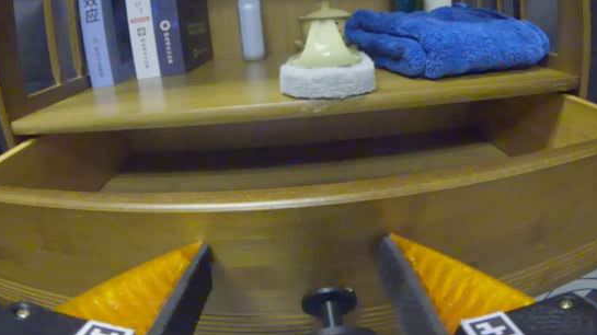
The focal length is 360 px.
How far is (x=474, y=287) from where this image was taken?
0.339ft

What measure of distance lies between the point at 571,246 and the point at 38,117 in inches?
16.76

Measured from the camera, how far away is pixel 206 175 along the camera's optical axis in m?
0.402

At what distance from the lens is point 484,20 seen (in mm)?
312

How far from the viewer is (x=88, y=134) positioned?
0.352 m

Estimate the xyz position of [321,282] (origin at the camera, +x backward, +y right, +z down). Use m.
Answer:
(-0.157, 0.010, 0.061)

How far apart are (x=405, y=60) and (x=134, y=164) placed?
35.9cm

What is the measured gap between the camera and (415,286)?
109 mm

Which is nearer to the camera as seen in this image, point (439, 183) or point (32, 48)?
point (439, 183)

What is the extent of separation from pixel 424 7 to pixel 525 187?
1.444 ft

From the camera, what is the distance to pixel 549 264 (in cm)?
16.9

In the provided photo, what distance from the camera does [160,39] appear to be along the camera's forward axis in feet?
1.285

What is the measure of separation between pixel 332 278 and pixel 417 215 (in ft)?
0.164

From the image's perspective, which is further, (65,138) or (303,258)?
(65,138)

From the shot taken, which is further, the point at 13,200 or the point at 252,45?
the point at 252,45

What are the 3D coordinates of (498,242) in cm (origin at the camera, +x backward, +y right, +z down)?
(-15.5, 9.8, 4.7)

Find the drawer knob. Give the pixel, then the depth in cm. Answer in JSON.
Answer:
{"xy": [330, 303], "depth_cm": 15.3}

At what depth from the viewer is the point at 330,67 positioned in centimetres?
24.2
